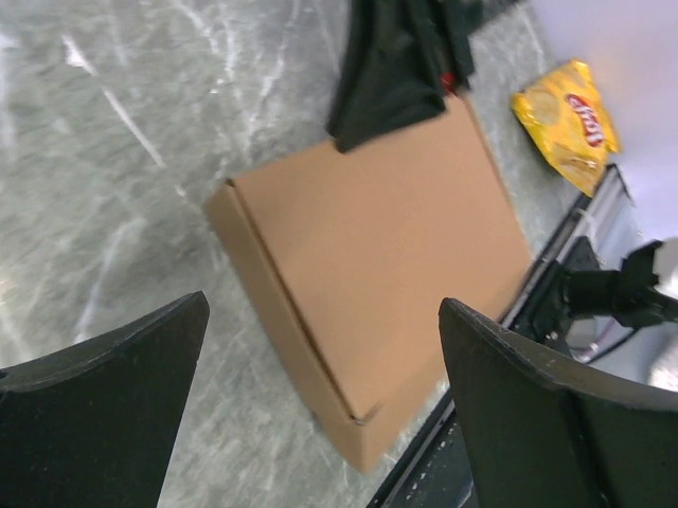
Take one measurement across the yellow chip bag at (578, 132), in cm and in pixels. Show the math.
Real size ≈ 15.7 cm
Edge pixels: (543, 77), (603, 171)
Size in pixels = sqrt((603 - 543)^2 + (171 - 77)^2) = 112 px
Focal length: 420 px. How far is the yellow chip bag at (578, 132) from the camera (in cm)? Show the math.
Depth = focal length * real size / size in pixels = 420 * 15.7 / 112 = 58.9 cm
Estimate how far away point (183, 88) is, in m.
0.306
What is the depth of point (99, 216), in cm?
26.8
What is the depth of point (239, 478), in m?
0.306
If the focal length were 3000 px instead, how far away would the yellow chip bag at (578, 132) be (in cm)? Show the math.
Depth = focal length * real size / size in pixels = 3000 * 15.7 / 112 = 420.5 cm
